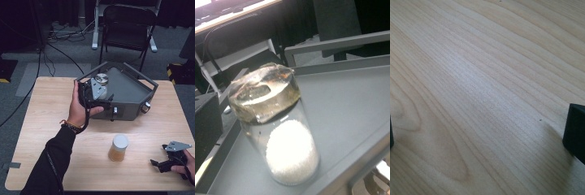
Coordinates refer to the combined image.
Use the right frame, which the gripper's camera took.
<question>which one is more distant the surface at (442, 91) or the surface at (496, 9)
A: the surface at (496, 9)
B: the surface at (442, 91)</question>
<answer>A</answer>
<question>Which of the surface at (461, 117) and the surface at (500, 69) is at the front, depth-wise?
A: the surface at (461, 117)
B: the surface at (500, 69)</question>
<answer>A</answer>
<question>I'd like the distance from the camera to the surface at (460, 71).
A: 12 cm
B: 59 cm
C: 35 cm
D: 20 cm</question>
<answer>A</answer>
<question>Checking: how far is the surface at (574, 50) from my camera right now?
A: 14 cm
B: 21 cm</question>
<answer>A</answer>
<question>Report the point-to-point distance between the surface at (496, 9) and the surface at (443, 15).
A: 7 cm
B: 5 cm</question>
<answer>B</answer>
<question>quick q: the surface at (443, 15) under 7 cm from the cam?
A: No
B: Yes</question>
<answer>A</answer>
